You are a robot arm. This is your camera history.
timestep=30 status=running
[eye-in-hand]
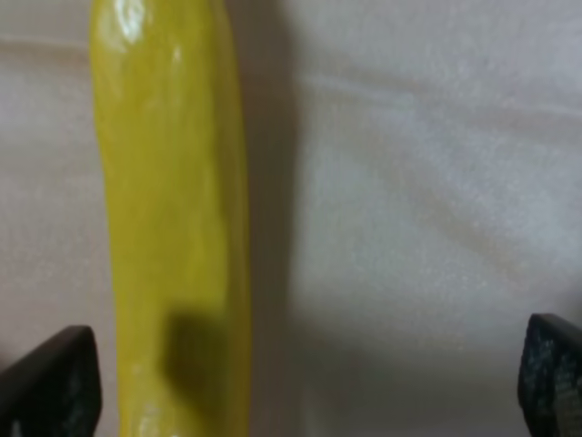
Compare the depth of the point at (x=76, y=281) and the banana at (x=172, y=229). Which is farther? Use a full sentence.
From the camera's viewpoint, the farther of the point at (x=76, y=281) and the banana at (x=172, y=229) is the point at (x=76, y=281).
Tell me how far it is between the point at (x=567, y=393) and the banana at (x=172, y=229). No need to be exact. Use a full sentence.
Taking depth into account, the point at (x=567, y=393) and the banana at (x=172, y=229) are 9 centimeters apart.
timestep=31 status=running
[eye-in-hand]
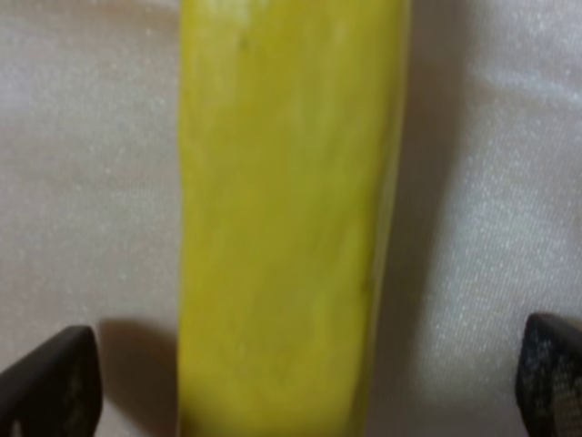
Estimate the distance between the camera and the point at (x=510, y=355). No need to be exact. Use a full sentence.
In this image, the depth of the point at (x=510, y=355) is roughly 12 centimeters.
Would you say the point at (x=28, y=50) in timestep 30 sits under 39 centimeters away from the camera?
yes
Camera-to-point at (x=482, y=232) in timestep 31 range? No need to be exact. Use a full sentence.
Along the camera's viewing axis, the point at (x=482, y=232) in timestep 31 is 12 centimeters out.
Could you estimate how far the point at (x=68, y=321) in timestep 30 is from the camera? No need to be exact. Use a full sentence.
The range from the camera to the point at (x=68, y=321) in timestep 30 is 18 centimeters.
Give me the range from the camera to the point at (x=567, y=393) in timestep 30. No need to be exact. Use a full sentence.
Relative to the camera, the point at (x=567, y=393) in timestep 30 sits at a depth of 10 centimeters.
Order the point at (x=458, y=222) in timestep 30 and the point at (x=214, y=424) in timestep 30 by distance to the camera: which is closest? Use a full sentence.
Between the point at (x=214, y=424) in timestep 30 and the point at (x=458, y=222) in timestep 30, the nearer to the camera turns out to be the point at (x=214, y=424) in timestep 30.
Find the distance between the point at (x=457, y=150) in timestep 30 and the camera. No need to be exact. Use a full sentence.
Seen from the camera, the point at (x=457, y=150) in timestep 30 lies at a depth of 17 centimeters.
